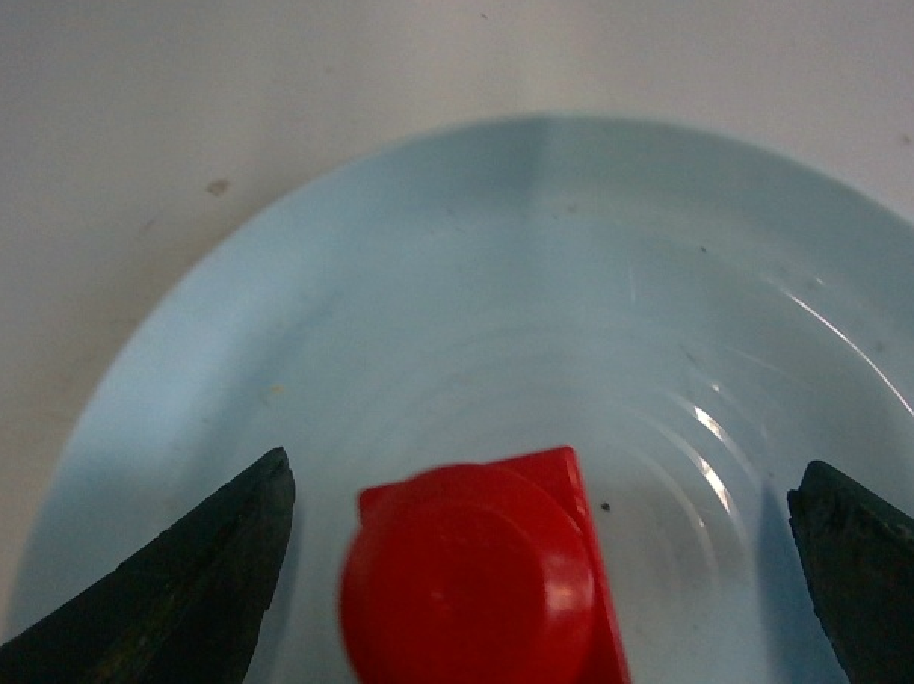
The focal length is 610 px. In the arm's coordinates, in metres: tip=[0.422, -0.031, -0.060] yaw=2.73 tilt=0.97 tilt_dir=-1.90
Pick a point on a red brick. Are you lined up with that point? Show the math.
Red brick: pixel (478, 571)
Where the gripper would land if it went straight down: (543, 471)
Gap right in the picture ≈ -0.007 m
Gap up in the picture ≈ -0.017 m
Picture right, in the arm's axes = (cos(yaw), sin(yaw)) = (cos(2.73), sin(2.73)) = (-0.916, 0.400)
Picture up, in the arm's axes = (-sin(yaw), cos(yaw)) = (-0.400, -0.916)
Move = gap right × picture right + gap up × picture up = -0.007 × (-0.916, 0.400) + (-0.017) × (-0.400, -0.916) = (0.013, 0.013) m
Target = tip + move = (0.422, -0.031) + (0.013, 0.013) = (0.435, -0.018) m
Length of the move = √(0.013² + 0.013²) = 0.018 m
Lined up (within 0.02 m)? 0.018 < 0.02, so yes
